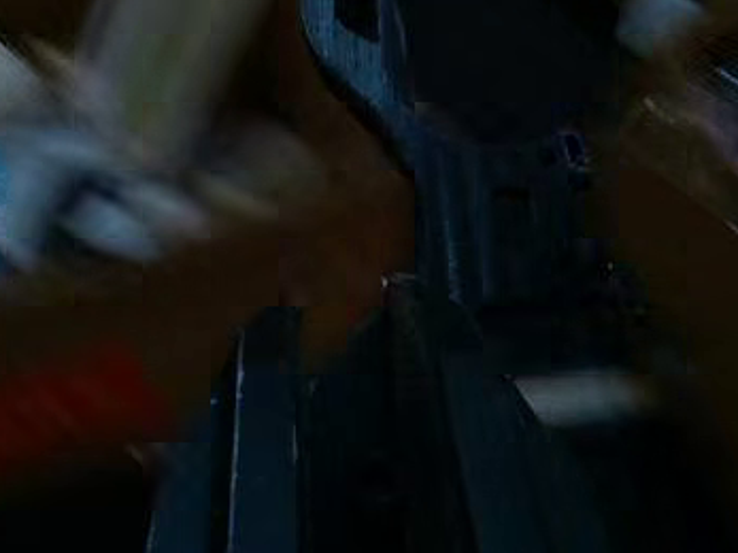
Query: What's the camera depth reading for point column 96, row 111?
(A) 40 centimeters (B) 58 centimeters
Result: A
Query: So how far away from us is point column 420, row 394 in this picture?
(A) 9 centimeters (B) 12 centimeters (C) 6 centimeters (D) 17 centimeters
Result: A
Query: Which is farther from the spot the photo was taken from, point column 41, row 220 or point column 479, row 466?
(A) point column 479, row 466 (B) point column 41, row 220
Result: B
